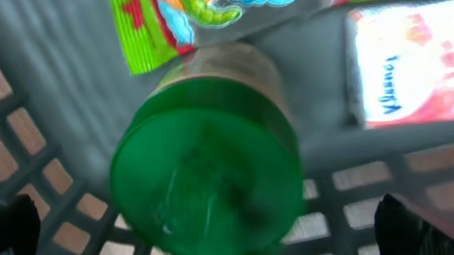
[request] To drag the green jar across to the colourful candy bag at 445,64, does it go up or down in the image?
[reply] Up
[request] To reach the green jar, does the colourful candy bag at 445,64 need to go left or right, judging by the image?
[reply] Left
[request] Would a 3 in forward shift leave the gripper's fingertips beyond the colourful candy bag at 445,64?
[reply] Yes
